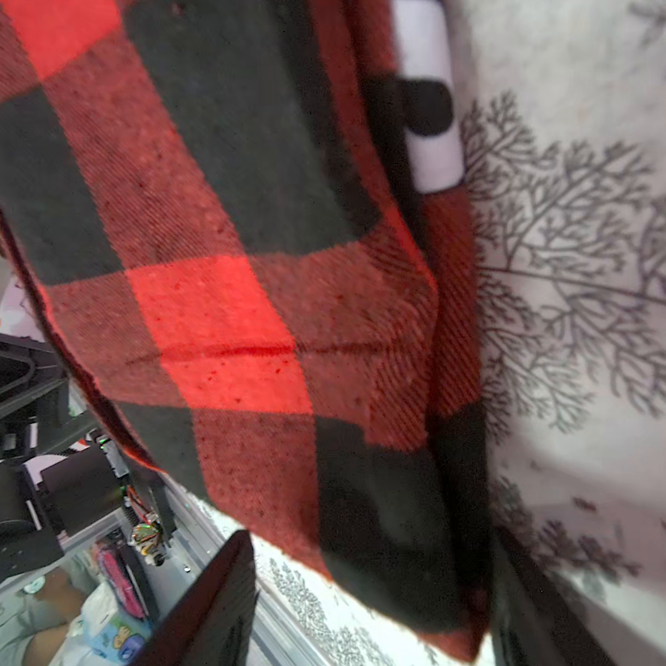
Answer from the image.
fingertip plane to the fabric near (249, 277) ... 17 millimetres.
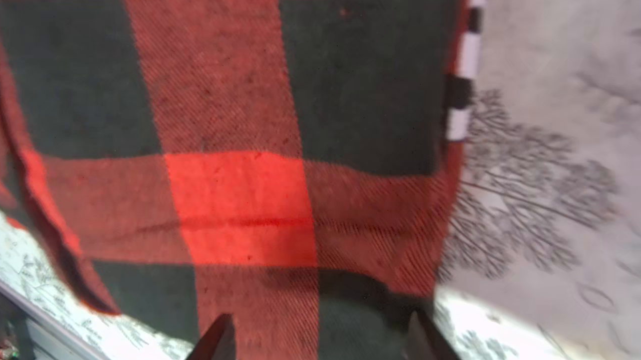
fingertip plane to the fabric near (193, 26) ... 27 millimetres.
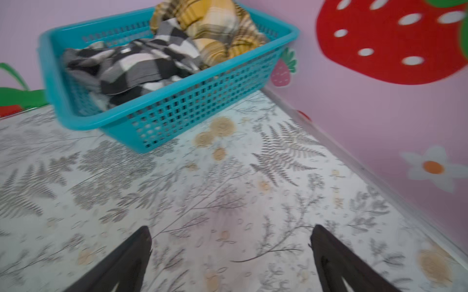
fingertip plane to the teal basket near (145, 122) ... 134 millimetres.
